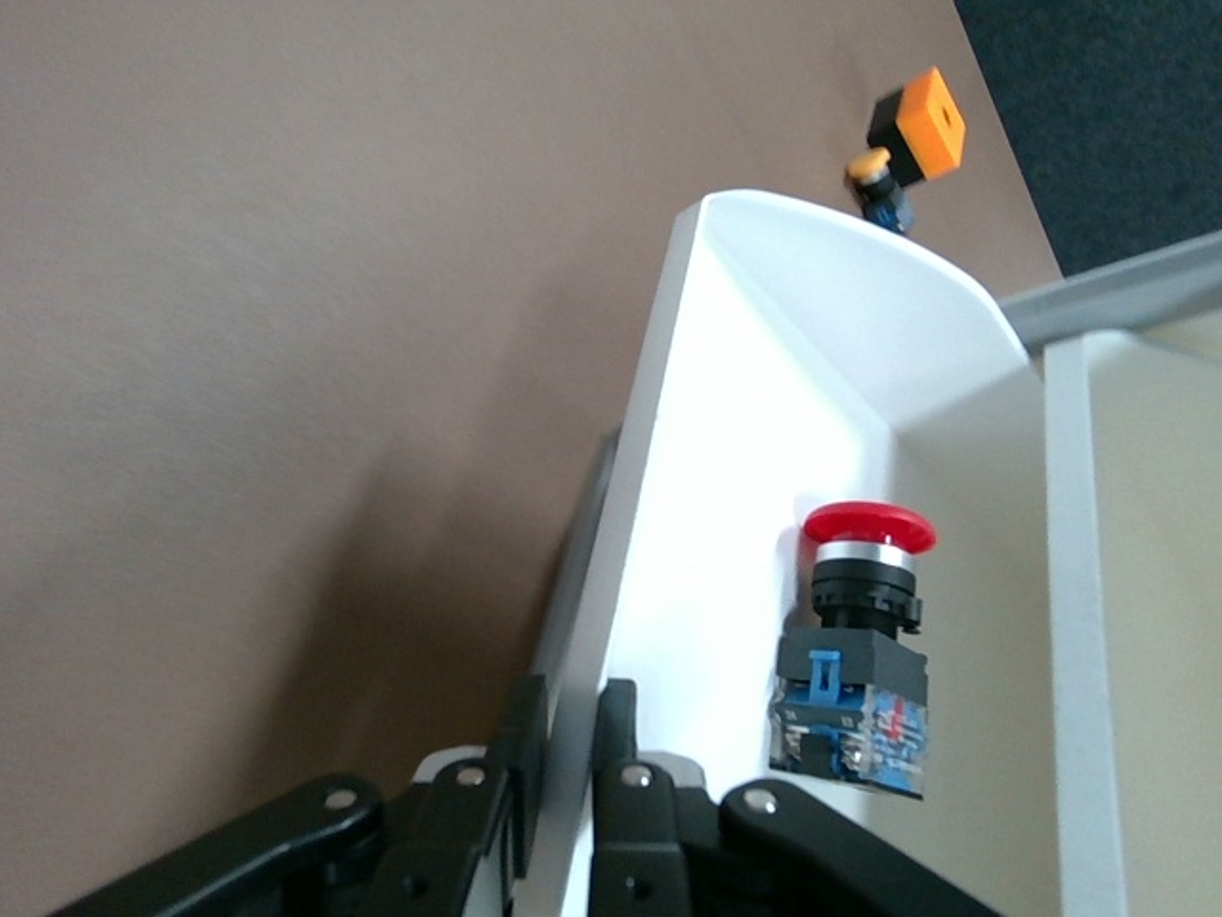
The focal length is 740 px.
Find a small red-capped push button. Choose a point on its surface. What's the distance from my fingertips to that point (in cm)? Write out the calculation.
Where the fingertips would meet: at (570, 746), depth ≈ 16.4 cm
Small red-capped push button: at (854, 520), depth ≈ 24.4 cm
Forward = object depth - fingertip depth = 24.4 - 16.4 = 8.0 cm
Right of the fingertips ≈ 8.9 cm
Down from the fingertips ≈ -4.5 cm
Straight-line distance = √(forward² + right² + down²) = √(8.0² + 8.9² + (-4.5)²) = 12.8 cm
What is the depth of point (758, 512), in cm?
24.8
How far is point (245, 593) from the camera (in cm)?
25.3
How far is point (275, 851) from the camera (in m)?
0.10
